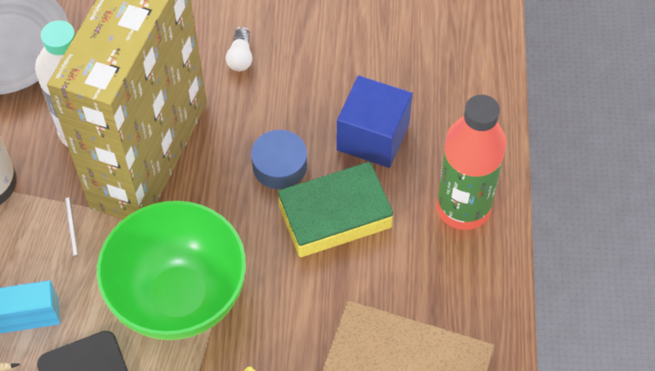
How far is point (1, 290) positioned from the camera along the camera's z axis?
1115mm

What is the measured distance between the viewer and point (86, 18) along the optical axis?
3.459 feet

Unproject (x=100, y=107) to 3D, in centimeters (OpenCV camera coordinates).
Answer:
(-19.0, -6.5, 102.0)

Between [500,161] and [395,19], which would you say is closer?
[500,161]

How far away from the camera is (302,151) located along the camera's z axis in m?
1.210

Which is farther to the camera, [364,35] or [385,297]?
[364,35]

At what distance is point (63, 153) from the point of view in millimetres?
1239

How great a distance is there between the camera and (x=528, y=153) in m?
1.238

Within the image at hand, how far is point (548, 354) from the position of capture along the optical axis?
1.894 metres

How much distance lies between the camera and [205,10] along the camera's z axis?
4.365ft

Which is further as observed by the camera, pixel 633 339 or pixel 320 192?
pixel 633 339

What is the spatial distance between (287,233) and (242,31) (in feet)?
0.779

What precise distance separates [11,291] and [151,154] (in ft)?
0.589

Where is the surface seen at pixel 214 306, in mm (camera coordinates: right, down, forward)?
(-106, 113, 1141)

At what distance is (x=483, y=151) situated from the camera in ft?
3.545

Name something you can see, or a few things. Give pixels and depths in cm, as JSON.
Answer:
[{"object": "cylinder", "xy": [279, 159], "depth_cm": 120.6}, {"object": "bulb", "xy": [239, 50], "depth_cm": 126.9}]

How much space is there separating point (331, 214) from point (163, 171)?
0.172 m

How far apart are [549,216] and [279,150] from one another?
2.983 feet
